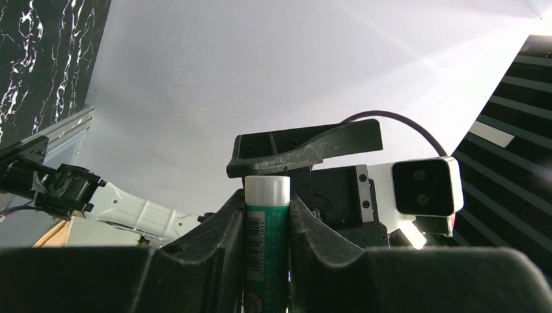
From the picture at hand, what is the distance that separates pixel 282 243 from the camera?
0.11 meters

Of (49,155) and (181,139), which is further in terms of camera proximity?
(181,139)

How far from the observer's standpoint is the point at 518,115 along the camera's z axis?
6.102 ft

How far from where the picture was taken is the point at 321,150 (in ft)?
0.56

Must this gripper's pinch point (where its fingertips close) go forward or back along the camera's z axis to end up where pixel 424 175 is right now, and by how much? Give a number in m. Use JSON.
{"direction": "forward", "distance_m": 0.060}

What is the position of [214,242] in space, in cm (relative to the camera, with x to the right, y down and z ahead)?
(-1.6, 2.3, 7.8)

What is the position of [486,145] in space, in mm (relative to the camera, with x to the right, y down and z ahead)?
(1488, -97, 1917)

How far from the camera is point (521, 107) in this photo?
1.84m

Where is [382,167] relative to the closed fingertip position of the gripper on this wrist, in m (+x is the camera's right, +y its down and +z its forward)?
(0.092, -0.011, 0.075)

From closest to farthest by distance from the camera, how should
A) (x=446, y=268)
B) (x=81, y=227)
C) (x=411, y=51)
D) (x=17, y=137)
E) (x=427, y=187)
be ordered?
1. (x=446, y=268)
2. (x=427, y=187)
3. (x=17, y=137)
4. (x=411, y=51)
5. (x=81, y=227)

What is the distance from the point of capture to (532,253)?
1560mm

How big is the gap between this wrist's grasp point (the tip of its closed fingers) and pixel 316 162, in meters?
0.04

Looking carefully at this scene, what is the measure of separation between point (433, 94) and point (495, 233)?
5.030ft

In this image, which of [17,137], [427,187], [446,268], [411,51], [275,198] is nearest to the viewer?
[446,268]

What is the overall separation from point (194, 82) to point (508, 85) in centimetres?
228.9

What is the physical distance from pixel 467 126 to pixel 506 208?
1.36 m

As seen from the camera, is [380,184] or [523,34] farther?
[523,34]

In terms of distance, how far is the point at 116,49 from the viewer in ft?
2.14

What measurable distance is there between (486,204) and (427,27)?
1638mm

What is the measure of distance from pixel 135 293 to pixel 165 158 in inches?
32.04

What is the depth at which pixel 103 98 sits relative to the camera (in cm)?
70.6

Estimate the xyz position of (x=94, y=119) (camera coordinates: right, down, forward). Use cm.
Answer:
(-46.5, -10.6, 73.4)

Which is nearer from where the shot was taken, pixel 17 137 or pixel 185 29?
pixel 17 137

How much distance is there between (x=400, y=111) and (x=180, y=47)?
58.9cm

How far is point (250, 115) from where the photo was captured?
2.482 feet

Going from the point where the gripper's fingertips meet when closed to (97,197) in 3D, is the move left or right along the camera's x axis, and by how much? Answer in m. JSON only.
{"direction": "left", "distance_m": 0.300}

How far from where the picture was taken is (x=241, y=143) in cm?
18.8
